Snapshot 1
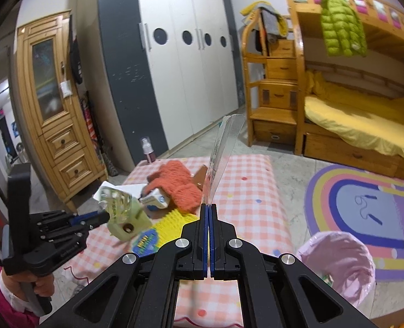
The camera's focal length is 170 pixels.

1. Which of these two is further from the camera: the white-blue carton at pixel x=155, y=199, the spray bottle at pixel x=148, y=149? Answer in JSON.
{"result": "spray bottle"}
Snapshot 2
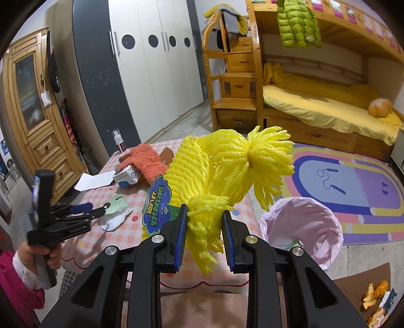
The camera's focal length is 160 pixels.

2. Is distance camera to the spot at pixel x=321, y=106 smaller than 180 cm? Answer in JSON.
{"result": true}
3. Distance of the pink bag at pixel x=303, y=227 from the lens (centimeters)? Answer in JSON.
{"result_cm": 45.5}
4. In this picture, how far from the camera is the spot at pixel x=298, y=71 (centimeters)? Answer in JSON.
{"result_cm": 173.4}
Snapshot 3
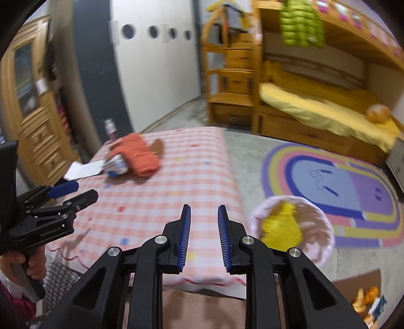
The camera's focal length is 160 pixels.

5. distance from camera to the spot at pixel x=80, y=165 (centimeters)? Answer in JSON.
{"result_cm": 42.1}
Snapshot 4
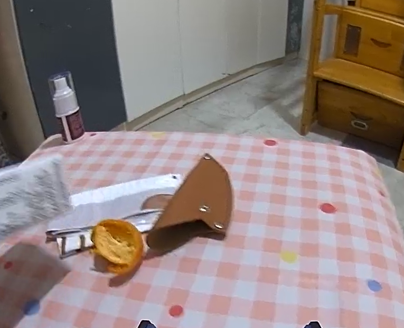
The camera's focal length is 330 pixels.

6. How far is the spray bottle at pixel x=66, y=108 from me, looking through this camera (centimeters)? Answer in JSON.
{"result_cm": 40.4}
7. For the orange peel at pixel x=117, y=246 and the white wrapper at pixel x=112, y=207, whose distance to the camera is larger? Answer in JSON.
{"result": "white wrapper"}
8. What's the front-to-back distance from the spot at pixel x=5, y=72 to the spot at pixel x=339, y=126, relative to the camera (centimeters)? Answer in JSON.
{"result_cm": 32.8}
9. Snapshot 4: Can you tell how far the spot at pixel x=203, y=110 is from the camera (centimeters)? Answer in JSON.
{"result_cm": 159.6}
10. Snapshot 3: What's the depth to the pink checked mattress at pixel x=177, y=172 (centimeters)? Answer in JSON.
{"result_cm": 35.1}
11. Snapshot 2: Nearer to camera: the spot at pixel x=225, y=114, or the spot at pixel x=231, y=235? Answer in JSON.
{"result": "spot at pixel x=231, y=235"}
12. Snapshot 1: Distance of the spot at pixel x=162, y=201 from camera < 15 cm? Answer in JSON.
{"result": false}
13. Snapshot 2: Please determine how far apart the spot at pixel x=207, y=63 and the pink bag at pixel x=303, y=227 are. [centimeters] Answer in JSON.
{"result_cm": 134.5}
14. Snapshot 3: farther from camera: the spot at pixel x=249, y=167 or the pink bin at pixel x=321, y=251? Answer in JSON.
{"result": "spot at pixel x=249, y=167"}
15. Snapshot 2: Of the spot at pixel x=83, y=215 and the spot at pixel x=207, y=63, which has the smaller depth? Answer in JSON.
{"result": "spot at pixel x=83, y=215"}
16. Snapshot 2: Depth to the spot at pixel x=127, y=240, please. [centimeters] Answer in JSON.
{"result_cm": 24.7}
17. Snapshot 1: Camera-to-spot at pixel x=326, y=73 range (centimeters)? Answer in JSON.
{"result_cm": 164.3}
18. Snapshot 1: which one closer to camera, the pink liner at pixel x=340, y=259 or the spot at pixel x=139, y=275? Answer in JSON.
{"result": "spot at pixel x=139, y=275"}
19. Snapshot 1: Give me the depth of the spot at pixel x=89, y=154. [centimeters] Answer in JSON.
{"result_cm": 107.0}
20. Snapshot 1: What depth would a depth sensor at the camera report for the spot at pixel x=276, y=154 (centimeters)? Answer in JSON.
{"result_cm": 129.5}
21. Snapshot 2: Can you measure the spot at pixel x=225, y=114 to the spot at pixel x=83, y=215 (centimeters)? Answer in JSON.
{"result_cm": 145.6}
